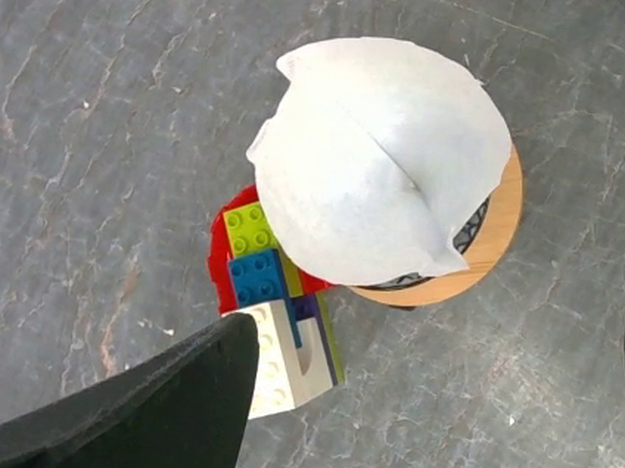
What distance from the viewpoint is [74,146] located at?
53.5cm

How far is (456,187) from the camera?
0.25 m

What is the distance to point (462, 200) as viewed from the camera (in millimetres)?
247

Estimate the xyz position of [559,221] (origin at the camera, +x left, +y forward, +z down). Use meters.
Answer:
(-0.156, 0.383, -0.008)

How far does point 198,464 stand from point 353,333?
0.33m

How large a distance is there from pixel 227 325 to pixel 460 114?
0.15 meters

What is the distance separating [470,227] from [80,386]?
0.38 metres

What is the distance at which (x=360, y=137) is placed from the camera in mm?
252

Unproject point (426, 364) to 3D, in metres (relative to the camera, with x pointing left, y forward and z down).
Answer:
(-0.076, 0.418, 0.087)

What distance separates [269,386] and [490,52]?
0.25m

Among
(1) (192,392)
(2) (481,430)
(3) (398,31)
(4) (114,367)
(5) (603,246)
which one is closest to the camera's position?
(1) (192,392)

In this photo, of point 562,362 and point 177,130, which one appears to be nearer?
point 562,362

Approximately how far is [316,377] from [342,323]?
49 millimetres

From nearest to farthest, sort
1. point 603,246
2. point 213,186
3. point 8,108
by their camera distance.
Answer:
point 603,246 → point 213,186 → point 8,108

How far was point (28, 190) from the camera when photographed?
552 mm

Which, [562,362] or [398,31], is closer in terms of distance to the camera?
[562,362]

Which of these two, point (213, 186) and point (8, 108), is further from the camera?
point (8, 108)

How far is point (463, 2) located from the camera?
41.2 centimetres

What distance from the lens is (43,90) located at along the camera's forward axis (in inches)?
21.56

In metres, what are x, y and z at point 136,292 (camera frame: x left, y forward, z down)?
(0.127, 0.511, 0.044)

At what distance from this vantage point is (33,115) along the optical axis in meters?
0.55

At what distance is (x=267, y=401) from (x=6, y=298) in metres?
0.28

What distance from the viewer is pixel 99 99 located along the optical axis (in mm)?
526
